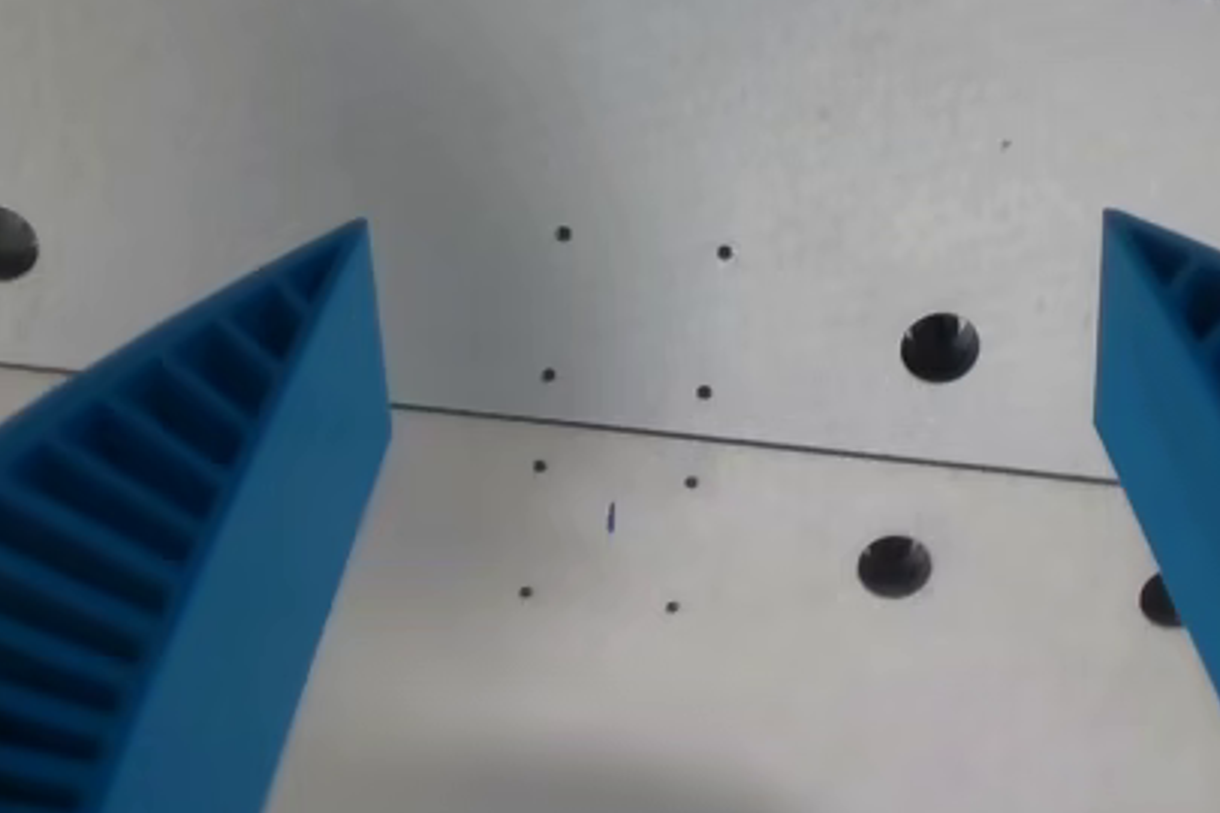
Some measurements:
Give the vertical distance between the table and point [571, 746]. 0.0in
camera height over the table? 14.4in
